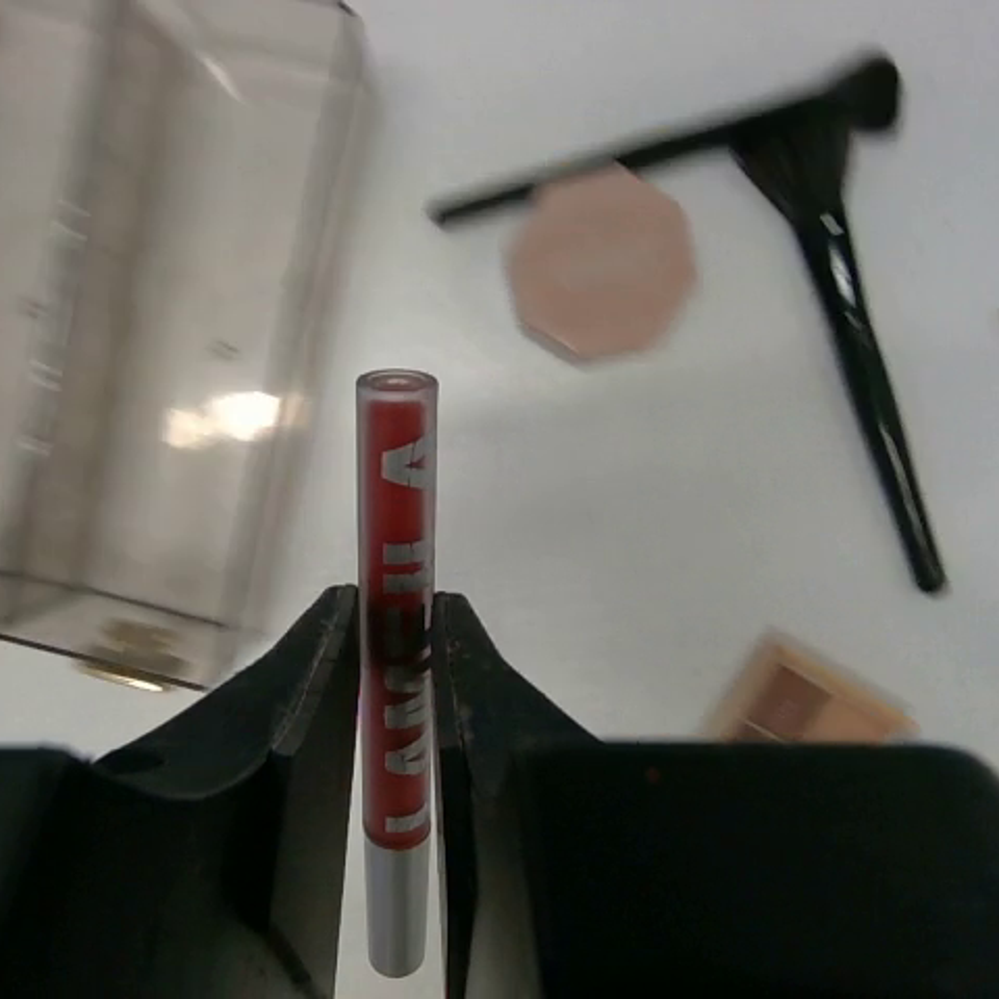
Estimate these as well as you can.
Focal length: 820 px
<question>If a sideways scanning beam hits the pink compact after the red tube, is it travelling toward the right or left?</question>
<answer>right</answer>
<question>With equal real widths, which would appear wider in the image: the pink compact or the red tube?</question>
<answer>the red tube</answer>
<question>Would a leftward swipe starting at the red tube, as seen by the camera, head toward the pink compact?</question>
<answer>no</answer>
